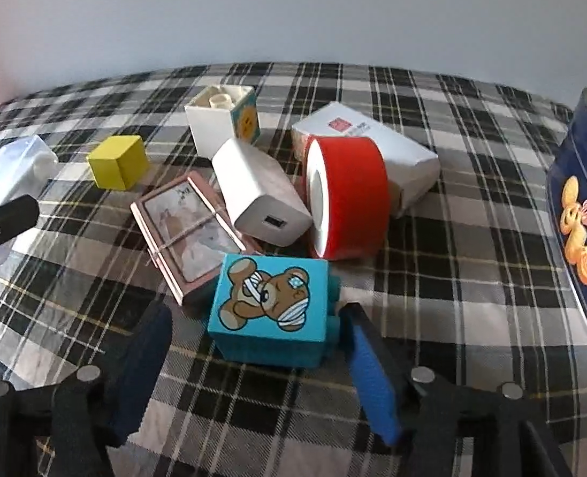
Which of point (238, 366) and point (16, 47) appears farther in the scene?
point (16, 47)

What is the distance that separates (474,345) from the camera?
0.394ft

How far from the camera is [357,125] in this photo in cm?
17.5

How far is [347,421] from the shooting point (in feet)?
0.350

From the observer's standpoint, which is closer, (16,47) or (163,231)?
(163,231)

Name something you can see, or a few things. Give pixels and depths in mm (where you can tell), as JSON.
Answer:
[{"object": "white studded block", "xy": [220, 121], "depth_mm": 170}, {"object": "white charger", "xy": [260, 197], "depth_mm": 127}, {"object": "white carton", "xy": [383, 149]}, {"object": "red tape roll", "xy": [349, 197], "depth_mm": 112}, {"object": "brown framed box", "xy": [191, 229], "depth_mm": 143}]

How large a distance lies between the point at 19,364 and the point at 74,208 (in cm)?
10.8

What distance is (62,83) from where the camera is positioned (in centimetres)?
33.9

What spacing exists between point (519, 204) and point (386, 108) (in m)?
0.124

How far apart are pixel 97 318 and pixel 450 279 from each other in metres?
0.167

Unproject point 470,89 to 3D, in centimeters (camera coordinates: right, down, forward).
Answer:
(17.5, -13.9, 26.1)

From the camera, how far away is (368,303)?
0.136m

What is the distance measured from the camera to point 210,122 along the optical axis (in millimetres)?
172

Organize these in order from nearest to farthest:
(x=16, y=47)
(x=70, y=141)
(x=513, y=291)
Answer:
(x=513, y=291)
(x=70, y=141)
(x=16, y=47)

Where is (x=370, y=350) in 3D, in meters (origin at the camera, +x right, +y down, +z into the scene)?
(0.023, 0.032, 0.090)

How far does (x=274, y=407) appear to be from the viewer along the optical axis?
0.363 feet

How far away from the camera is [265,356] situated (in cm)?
11.0

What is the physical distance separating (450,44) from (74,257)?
36.1 cm
